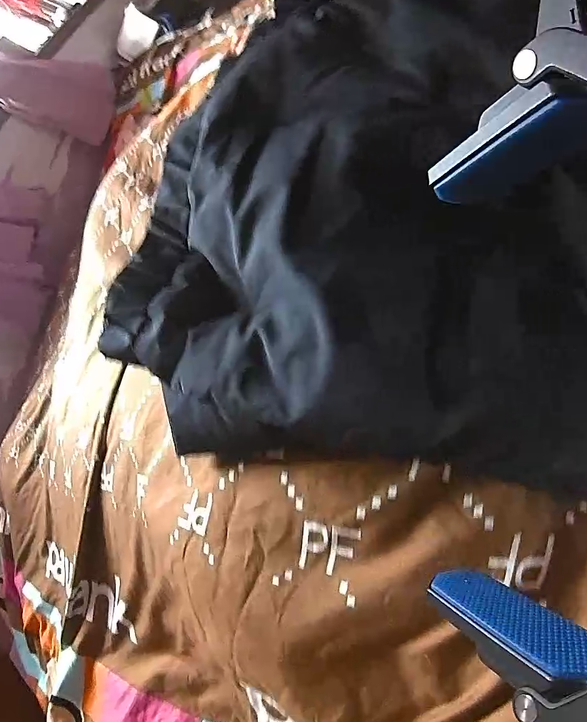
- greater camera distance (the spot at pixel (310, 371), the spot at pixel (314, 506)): the spot at pixel (314, 506)
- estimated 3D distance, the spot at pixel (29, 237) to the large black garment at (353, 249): 128.4 cm
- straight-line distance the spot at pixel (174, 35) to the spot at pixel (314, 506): 165.2 cm
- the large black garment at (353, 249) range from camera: 17.5 cm
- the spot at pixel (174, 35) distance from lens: 122.1 cm
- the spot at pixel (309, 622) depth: 20.2 cm
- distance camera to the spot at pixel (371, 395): 16.7 cm
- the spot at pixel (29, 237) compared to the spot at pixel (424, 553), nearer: the spot at pixel (424, 553)
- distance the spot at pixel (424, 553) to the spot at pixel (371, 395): 8.4 cm
